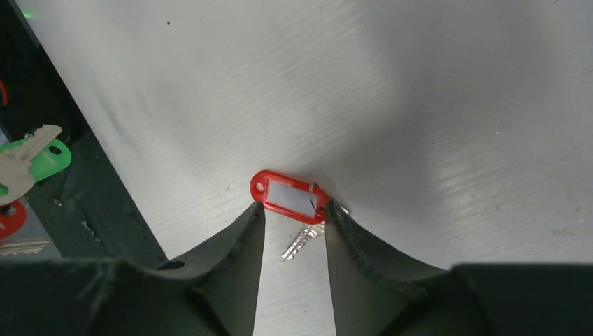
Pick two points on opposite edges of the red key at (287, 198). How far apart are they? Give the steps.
Real span ≈ 2.3 cm
Edges: (283, 215), (294, 178)
Span in pixels = √((294 - 283)² + (215 - 178)²) = 39 px
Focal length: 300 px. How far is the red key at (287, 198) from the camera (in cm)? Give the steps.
Distance = focal length × real span / span in pixels = 300 × 2.3 / 39 = 17.7 cm
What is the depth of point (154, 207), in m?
0.221
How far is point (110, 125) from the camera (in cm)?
21.3
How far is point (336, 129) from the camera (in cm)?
15.5
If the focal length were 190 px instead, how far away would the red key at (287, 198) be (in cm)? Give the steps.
Distance = focal length × real span / span in pixels = 190 × 2.3 / 39 = 11.2 cm
